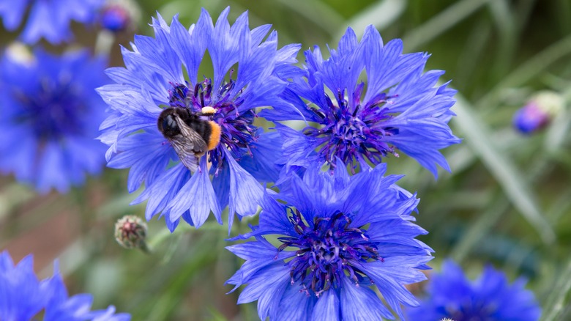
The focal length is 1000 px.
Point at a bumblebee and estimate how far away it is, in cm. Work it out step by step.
Pixel: (189, 133)
Opposite edges: (165, 109), (208, 150)
Size in the image = sqrt((208 - 165)**2 + (150 - 109)**2) = 59 px
Physical size ~ 1.2 cm
Depth = focal length * physical size / size in the image = 1000 * 1.2 / 59 = 20.3 cm
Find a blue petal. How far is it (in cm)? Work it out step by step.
Pixel: (242, 190)
Opposite edges: (225, 149), (249, 215)
Size in the image = sqrt((249 - 225)**2 + (215 - 149)**2) = 70 px
Physical size ~ 1.4 cm
Depth = focal length * physical size / size in the image = 1000 * 1.4 / 70 = 20.0 cm
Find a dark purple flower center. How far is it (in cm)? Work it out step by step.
Pixel: (328, 252)
Opposite edges: (279, 250), (377, 251)
Size in the image = sqrt((377 - 279)**2 + (251 - 250)**2) = 98 px
Physical size ~ 1.9 cm
Depth = focal length * physical size / size in the image = 1000 * 1.9 / 98 = 19.4 cm
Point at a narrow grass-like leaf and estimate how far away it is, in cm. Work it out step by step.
Pixel: (501, 168)
Opposite edges: (457, 94), (552, 241)
Size in the image = sqrt((552 - 457)**2 + (241 - 94)**2) = 175 px
Physical size ~ 4.5 cm
Depth = focal length * physical size / size in the image = 1000 * 4.5 / 175 = 25.7 cm
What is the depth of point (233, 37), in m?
0.20
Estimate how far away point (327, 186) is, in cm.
18.4
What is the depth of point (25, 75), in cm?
32.4
